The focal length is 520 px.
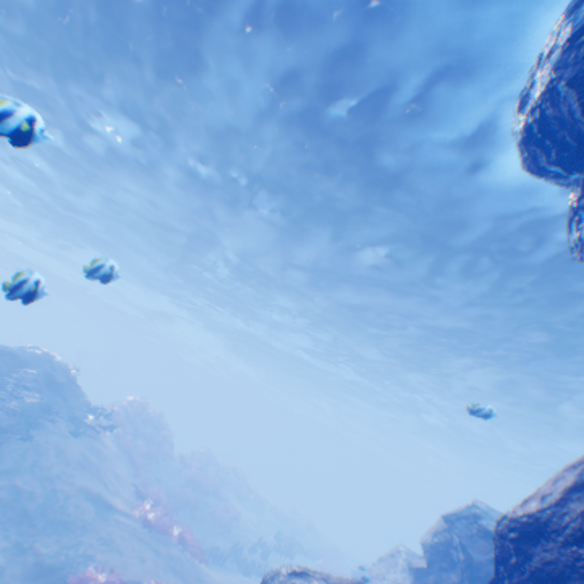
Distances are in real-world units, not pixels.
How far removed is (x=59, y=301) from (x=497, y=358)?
62.5m

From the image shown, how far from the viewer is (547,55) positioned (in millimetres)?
6327

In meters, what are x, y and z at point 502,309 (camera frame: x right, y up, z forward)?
(7.74, -0.79, 19.78)

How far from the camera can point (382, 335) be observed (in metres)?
28.1

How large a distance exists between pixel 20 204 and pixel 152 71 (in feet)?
73.7

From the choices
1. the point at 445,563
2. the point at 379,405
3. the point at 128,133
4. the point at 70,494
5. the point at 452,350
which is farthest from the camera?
the point at 379,405

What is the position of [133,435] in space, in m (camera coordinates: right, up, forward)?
(-8.01, -7.31, 24.93)

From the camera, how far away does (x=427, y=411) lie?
4076 cm

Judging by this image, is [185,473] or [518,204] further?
[185,473]

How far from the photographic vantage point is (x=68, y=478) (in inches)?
615

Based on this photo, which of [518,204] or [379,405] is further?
[379,405]

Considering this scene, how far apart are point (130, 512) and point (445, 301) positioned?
14.3m

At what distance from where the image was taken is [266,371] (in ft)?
178

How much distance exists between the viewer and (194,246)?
88.5 feet

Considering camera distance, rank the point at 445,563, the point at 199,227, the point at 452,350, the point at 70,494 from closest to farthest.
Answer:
the point at 445,563
the point at 70,494
the point at 199,227
the point at 452,350

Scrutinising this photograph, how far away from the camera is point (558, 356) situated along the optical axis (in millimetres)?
21579

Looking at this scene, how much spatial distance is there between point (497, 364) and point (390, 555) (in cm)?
1164

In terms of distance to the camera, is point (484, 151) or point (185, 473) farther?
point (185, 473)

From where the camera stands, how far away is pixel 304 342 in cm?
3609

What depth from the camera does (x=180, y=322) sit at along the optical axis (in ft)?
159

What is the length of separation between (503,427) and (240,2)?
3274cm

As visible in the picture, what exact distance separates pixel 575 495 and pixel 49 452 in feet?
50.5

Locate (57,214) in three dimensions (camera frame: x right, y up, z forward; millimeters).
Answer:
(-14446, 4597, 31590)
